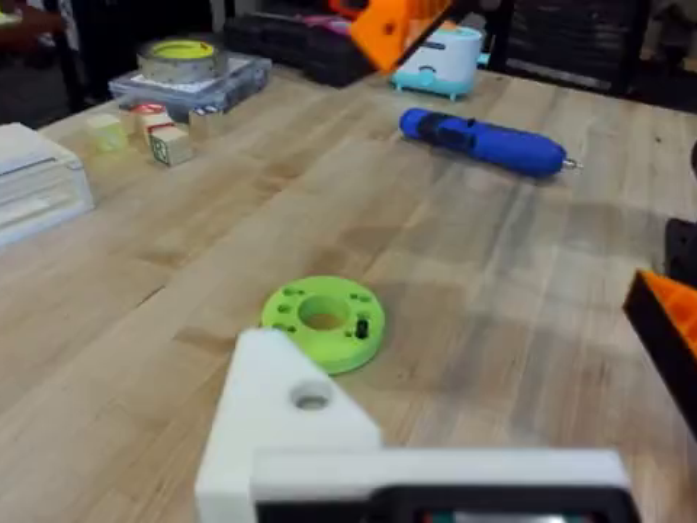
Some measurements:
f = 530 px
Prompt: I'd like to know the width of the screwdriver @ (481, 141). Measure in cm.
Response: 4

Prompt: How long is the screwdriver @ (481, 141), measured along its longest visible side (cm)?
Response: 23

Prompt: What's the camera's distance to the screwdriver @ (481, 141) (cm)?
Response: 62

